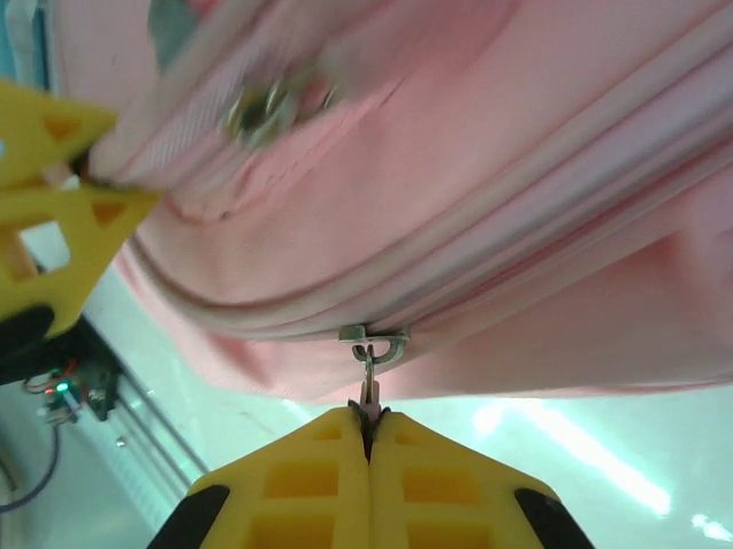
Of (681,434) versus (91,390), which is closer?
(681,434)

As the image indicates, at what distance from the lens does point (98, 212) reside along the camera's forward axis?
0.091 metres

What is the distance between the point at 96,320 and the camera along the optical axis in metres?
0.418

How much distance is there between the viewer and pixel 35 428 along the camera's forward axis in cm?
56.3

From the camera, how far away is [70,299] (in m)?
0.085

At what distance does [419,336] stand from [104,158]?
0.074 m

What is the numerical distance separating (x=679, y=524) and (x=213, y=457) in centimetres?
28.5

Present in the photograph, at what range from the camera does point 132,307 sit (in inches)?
14.61

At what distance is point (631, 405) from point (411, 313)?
0.115 m

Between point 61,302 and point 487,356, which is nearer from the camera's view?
point 61,302

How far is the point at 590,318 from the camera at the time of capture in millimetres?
100

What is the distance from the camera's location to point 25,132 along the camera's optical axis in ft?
0.265

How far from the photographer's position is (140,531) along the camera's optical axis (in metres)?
0.422

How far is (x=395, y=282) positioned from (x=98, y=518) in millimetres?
554

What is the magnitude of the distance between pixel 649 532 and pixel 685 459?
32mm

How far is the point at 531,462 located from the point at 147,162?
0.586 feet

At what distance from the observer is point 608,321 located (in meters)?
0.099

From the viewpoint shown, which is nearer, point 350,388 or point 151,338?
point 350,388

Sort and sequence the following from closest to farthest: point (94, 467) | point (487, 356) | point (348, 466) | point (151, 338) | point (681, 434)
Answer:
point (348, 466) < point (487, 356) < point (681, 434) < point (151, 338) < point (94, 467)

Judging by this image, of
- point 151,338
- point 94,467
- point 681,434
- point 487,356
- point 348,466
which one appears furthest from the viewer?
point 94,467

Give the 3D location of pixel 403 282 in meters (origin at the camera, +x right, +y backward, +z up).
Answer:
(0.007, -0.089, -0.002)

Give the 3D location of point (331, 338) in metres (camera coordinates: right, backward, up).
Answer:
(-0.008, -0.104, -0.015)

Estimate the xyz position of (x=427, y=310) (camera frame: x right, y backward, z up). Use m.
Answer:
(0.013, -0.095, -0.007)
